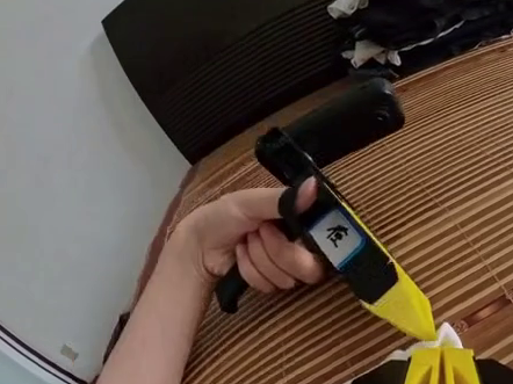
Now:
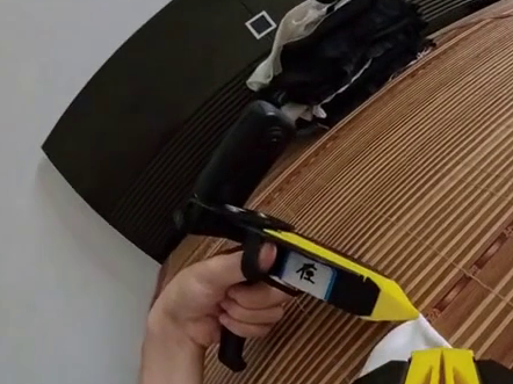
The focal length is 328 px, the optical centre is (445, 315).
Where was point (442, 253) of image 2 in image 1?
[487, 261]
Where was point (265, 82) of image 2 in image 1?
[347, 13]
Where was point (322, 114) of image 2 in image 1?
[396, 61]
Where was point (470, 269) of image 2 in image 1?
[512, 291]
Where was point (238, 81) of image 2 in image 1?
[320, 3]
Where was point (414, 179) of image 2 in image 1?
[478, 165]
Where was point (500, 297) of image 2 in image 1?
out of view
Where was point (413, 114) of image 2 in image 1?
[493, 93]
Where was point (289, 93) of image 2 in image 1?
[369, 30]
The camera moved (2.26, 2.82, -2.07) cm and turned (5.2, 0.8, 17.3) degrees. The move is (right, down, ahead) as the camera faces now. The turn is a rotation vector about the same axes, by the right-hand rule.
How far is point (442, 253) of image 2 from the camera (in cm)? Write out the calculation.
In image 1: (487, 261)
Lens distortion: small
With the camera's turn undone = (487, 261) rotated by (-5.2, -0.8, -17.3) degrees = (469, 282)
Shift in y = 282 - 253 = 29 px
Pixels from centre = 282 - 315 = -33 px
Depth = (focal length * move down - pixels from centre * move ahead) / shift = (328 * 2.82 - (-33) * (-2.07)) / 29 = (924.96 - 68.31) / 29 = 856.65 / 29 = 29.5 cm
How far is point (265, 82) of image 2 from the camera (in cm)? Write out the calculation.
In image 1: (347, 13)
Lens distortion: too large to triangulate
Depth by eye ≈ 66.2 cm
